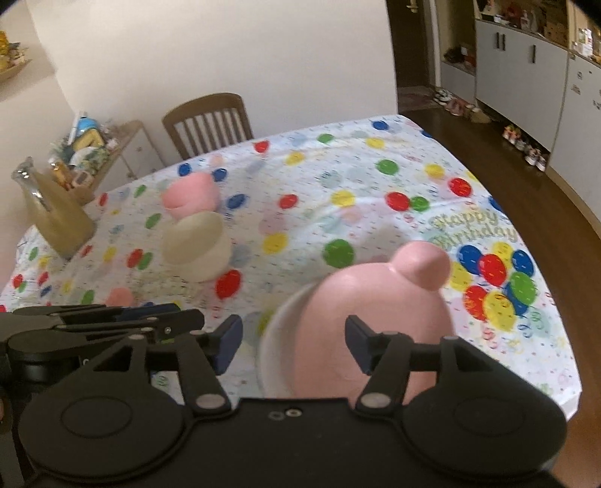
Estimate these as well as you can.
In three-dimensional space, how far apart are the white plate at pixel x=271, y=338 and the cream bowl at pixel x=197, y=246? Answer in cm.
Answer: 21.9 cm
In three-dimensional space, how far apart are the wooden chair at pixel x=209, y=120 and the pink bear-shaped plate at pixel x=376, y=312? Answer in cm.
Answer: 127.4 cm
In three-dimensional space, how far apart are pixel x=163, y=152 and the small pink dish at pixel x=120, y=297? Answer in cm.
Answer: 117.3 cm
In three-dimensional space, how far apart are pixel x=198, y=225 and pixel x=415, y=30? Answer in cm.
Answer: 316.9 cm
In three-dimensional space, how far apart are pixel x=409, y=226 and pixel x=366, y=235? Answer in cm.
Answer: 6.9 cm
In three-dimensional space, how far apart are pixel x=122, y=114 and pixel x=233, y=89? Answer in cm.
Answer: 59.8 cm
